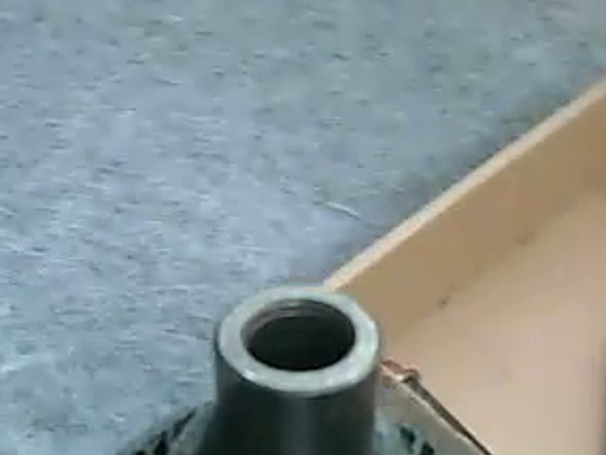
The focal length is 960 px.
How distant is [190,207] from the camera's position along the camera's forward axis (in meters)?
0.33

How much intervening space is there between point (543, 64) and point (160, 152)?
15.8 centimetres

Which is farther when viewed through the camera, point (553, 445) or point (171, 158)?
point (171, 158)

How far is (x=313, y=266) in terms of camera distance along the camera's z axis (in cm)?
31.7

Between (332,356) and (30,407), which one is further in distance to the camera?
(30,407)

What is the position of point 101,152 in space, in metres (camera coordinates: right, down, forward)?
(-0.073, -0.027, 0.352)

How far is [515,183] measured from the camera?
0.960ft

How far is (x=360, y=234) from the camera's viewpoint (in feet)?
1.07

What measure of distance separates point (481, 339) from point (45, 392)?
133 mm

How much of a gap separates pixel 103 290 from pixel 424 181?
11.8 cm

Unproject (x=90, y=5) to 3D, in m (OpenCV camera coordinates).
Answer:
(-0.088, -0.093, 0.408)

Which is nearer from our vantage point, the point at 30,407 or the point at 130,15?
the point at 30,407

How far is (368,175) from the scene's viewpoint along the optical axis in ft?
1.14

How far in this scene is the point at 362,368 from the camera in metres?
0.10

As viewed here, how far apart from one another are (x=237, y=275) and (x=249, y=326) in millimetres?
205

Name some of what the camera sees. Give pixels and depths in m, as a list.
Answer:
- dark sleeve [296,379]: 0.103 m

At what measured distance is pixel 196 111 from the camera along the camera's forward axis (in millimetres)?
366

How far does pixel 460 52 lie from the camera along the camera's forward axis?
15.40 inches
